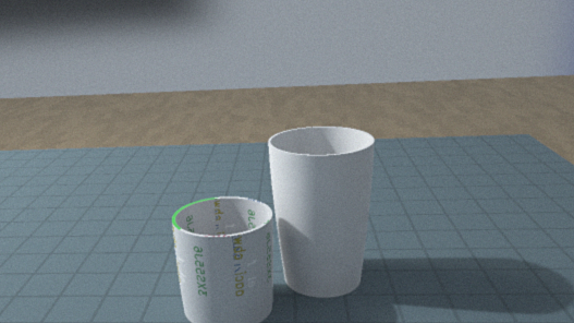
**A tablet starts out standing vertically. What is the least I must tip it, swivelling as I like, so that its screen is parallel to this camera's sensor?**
18°

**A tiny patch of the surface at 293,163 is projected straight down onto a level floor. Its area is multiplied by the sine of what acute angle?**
2°

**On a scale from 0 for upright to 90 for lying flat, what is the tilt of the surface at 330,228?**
5°

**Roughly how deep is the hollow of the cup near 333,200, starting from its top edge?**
114 mm

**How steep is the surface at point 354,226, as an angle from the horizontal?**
85°

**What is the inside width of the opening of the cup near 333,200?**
79 mm

